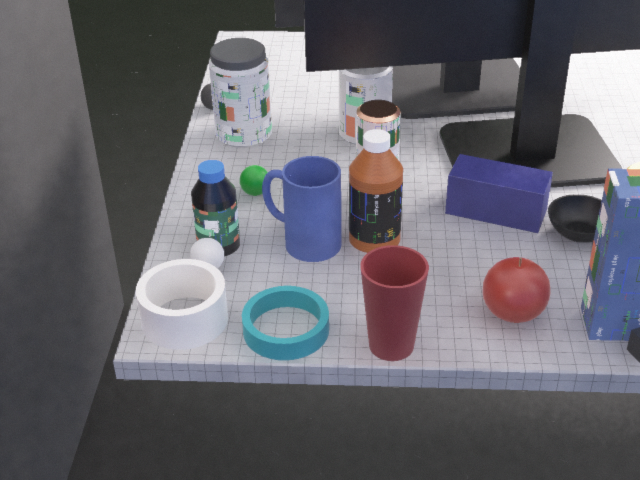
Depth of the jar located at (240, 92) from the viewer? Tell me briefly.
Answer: Roughly 1288mm from the viewpoint.
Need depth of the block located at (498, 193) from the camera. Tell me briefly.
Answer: Around 1164mm.
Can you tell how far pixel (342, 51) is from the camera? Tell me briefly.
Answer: Around 1191mm.
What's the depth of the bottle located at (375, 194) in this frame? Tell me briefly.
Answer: Looks like 1098mm.
